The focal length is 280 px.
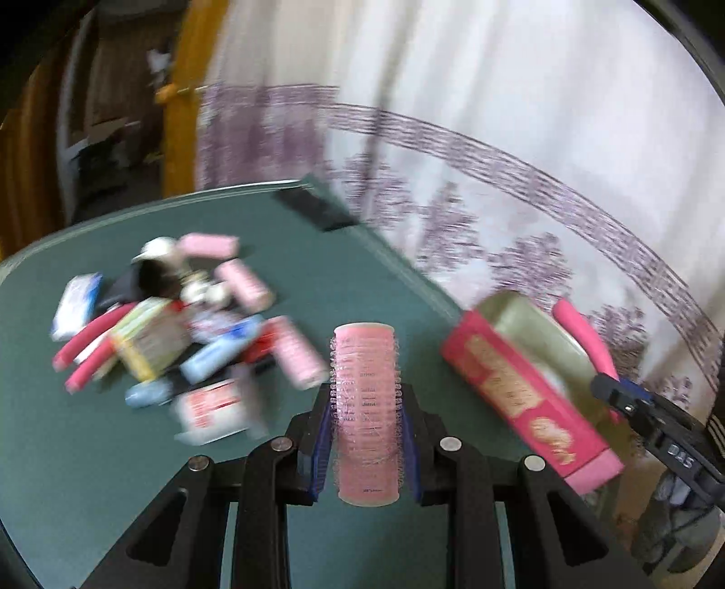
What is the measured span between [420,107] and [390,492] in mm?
424

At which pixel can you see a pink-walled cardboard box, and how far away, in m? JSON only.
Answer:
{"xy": [521, 385], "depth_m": 0.212}

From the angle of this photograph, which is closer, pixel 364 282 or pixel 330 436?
pixel 330 436

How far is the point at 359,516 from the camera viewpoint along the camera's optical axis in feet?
0.499

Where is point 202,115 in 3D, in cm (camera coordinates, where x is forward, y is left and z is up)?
(40.9, 35.3, 43.3)

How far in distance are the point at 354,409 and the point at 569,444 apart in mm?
213

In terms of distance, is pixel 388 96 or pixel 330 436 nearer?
pixel 330 436

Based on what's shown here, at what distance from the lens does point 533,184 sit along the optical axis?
0.861 feet

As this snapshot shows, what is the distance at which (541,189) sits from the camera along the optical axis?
0.260 meters

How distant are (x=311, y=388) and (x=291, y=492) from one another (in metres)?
0.159

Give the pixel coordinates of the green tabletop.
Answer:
[113,453]

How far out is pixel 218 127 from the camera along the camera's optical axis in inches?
17.24

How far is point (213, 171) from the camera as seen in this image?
50.5cm

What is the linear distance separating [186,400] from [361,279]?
9.81 inches

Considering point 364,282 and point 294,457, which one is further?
point 364,282

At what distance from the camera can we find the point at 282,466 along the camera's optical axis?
70 mm

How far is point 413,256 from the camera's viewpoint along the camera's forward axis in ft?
1.392

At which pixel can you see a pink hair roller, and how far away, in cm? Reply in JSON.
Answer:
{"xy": [366, 412], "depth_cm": 10.2}

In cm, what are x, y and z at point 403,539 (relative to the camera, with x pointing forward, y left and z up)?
(14.3, -2.7, -15.4)

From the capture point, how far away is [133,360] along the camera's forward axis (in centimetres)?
16.0
